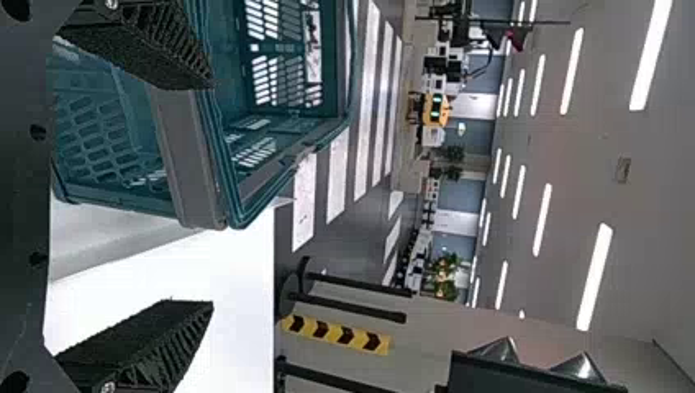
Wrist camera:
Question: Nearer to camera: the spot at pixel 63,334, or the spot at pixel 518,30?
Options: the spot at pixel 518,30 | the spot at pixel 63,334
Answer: the spot at pixel 63,334

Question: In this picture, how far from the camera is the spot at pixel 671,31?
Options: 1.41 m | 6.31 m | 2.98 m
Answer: 2.98 m

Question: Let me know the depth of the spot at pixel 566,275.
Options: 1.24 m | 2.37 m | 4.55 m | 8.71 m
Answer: 4.55 m

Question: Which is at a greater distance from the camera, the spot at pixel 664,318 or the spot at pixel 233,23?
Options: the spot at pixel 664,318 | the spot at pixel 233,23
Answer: the spot at pixel 664,318

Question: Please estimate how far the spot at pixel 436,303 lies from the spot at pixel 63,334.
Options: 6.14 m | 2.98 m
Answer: 2.98 m

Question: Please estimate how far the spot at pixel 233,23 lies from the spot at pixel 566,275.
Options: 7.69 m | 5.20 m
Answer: 5.20 m

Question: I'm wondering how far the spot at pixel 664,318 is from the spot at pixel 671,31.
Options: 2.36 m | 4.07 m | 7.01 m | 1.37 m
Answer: 2.36 m

